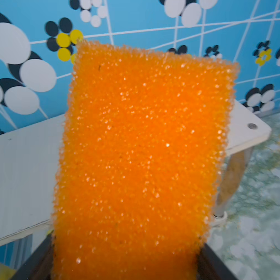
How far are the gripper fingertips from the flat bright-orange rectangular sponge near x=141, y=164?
4.5 cm
